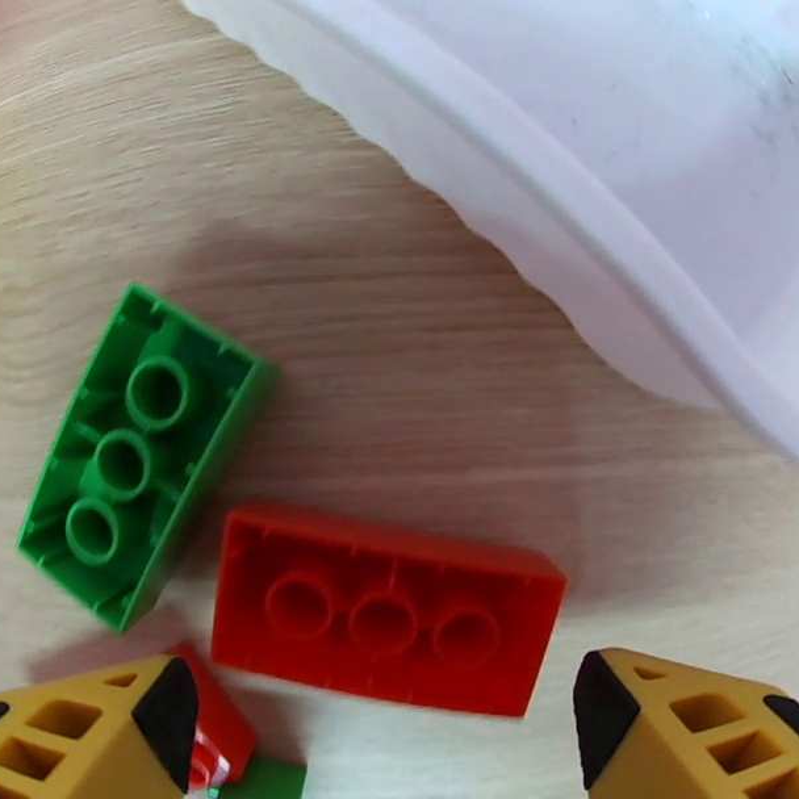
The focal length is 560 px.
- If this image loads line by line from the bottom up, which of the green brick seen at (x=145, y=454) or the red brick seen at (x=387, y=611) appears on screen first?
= the red brick
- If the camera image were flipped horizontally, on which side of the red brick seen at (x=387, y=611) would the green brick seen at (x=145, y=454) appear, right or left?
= right
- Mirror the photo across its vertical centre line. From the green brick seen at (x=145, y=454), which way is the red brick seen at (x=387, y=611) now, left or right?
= left
